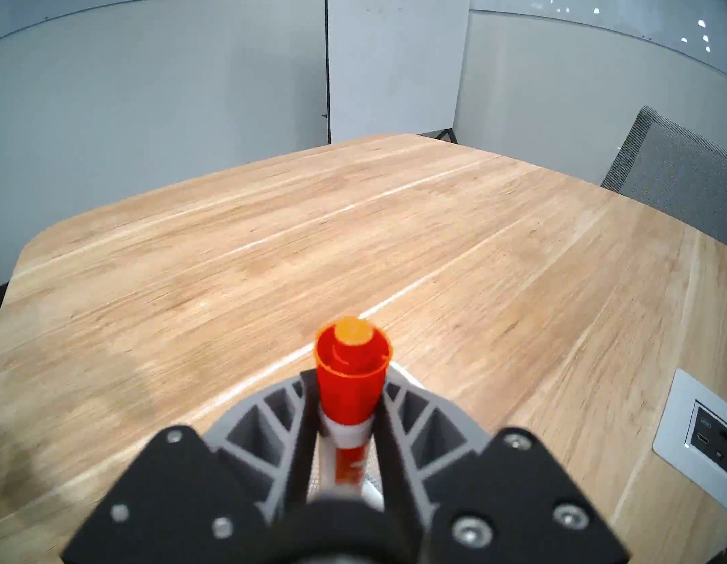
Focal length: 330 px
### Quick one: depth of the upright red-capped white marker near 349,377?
The camera is 0.086 metres from the upright red-capped white marker near 349,377.

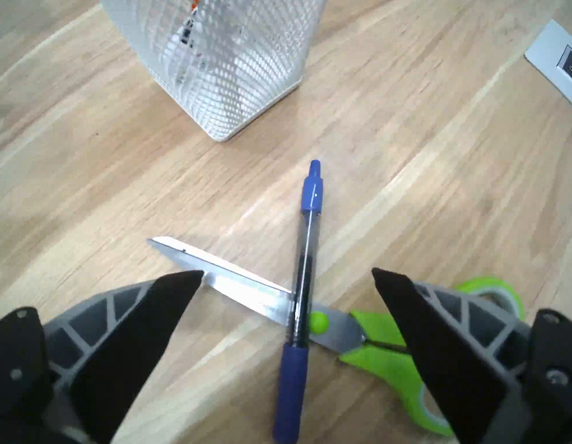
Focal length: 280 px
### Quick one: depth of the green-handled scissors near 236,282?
The camera is 0.133 metres from the green-handled scissors near 236,282.

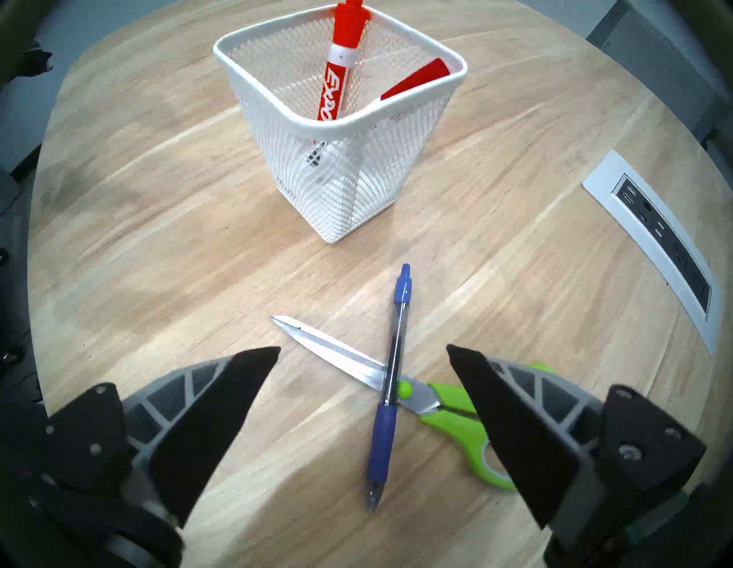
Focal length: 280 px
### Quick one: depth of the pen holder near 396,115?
The camera is 0.110 metres from the pen holder near 396,115.

